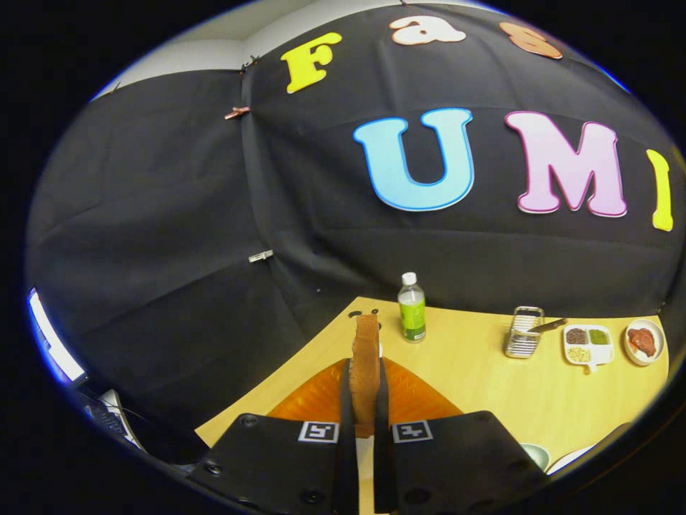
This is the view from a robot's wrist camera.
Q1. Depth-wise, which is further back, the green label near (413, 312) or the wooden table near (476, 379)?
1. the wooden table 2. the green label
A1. 2

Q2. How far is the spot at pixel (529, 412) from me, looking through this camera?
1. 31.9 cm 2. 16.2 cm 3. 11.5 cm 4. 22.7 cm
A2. 4

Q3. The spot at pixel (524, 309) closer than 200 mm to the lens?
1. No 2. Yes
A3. 1

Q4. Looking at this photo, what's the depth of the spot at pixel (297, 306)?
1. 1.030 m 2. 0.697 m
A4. 1

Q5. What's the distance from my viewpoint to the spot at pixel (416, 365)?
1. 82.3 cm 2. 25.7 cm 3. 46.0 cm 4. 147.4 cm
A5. 3

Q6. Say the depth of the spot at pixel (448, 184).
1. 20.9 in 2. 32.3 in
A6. 1

